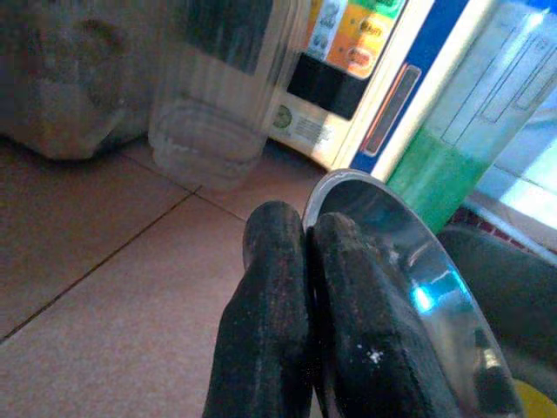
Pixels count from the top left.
Estimate the true distance between pixel (x=32, y=144) and pixel (x=27, y=338). Answer in centimetres. Round it. Tell me briefly.
Answer: Around 12 cm, point to point.
Roughly how far is pixel (x=529, y=300) from pixel (x=320, y=205) in the actual scene, in centimetres? Round it. Tell me briefly.
Answer: The distance is about 39 cm.
Tell me how far into the scene pixel (x=32, y=144) sits, measured from the camera. Answer in centimetres. Round it. Tell me briefly.
Answer: About 21 cm.
Which is the closer of the two, pixel (x=47, y=83) or pixel (x=529, y=300)? Tell me briefly.
Answer: That's pixel (x=47, y=83).
I'd like to know the distance between pixel (x=65, y=246) and pixel (x=47, y=83). Answer in centimetres. Round it. Tell me briefly.
Answer: That's roughly 9 cm.
What's the camera's distance to pixel (x=320, y=205), in centimetres? Round it. Tell me briefly.
Answer: 13 cm.
Compare the depth of pixel (x=27, y=338) and pixel (x=65, y=246); which is closer to the camera? Tell me briefly.
Answer: Pixel (x=27, y=338) is nearer the lens.
